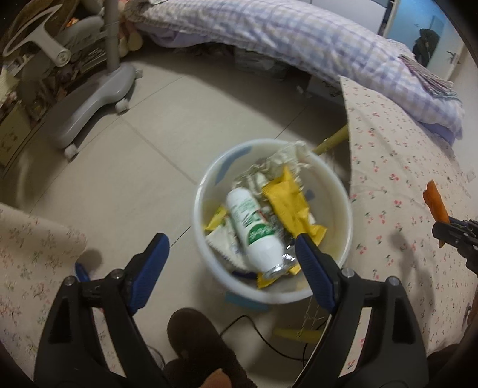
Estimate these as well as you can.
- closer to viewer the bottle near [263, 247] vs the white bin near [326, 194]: bottle
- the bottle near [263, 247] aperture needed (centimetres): 4
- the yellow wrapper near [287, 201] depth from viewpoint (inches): 8
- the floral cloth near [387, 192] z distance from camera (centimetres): 19
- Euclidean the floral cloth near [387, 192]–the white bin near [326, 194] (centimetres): 10
